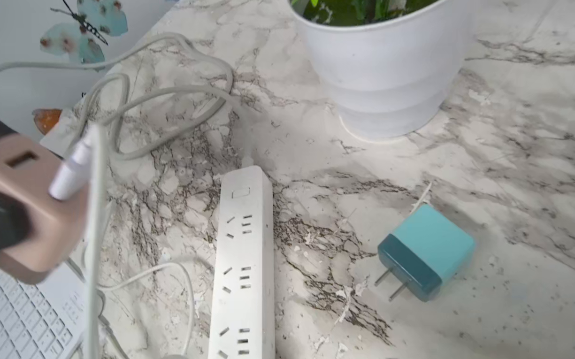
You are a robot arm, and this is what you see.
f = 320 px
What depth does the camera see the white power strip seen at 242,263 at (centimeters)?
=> Somewhere near 23.5 centimeters.
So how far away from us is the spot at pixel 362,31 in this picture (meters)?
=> It's roughly 0.183 meters from the lens.
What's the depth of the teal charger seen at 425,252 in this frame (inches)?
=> The camera is 7.8 inches from the teal charger seen at 425,252.
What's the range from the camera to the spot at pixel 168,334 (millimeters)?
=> Roughly 251 millimeters from the viewpoint.
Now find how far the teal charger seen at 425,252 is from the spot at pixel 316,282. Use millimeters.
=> The distance is about 80 millimeters.
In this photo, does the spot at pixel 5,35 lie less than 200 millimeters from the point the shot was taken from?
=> nope
